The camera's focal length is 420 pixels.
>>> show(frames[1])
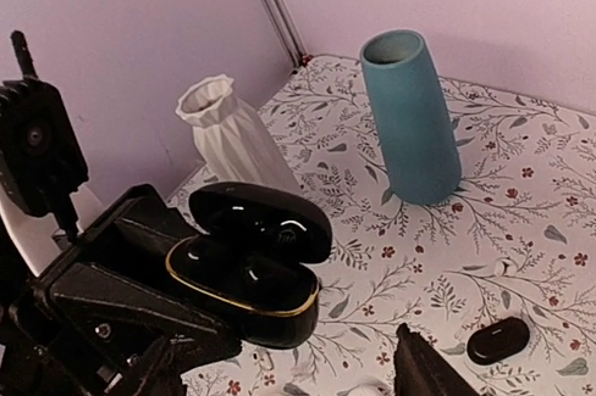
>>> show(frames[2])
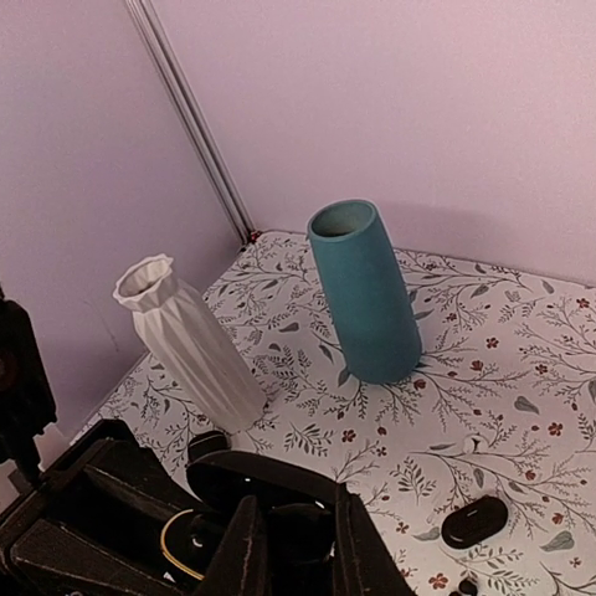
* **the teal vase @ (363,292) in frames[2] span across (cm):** 8.4
